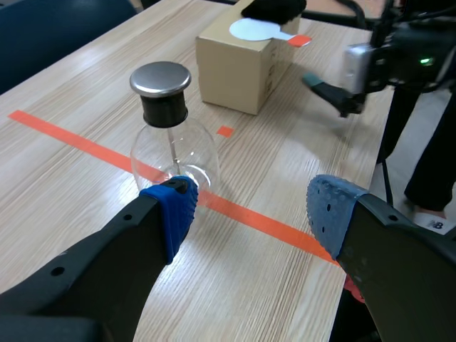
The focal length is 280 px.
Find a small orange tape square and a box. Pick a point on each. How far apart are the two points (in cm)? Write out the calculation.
Small orange tape square: at (298, 40), depth ≈ 35.9 cm
Box: at (241, 71), depth ≈ 38.5 cm
Difference across the image ≈ 7.9 cm
Depth difference = 38.5 − 35.9 = 2.6 cm
Straight-line distance = √(difference across the image² + depth difference²) = √(7.9² + 2.6²) = 8.3 cm
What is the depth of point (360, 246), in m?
0.10
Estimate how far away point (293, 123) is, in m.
0.42
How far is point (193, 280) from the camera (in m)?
0.28
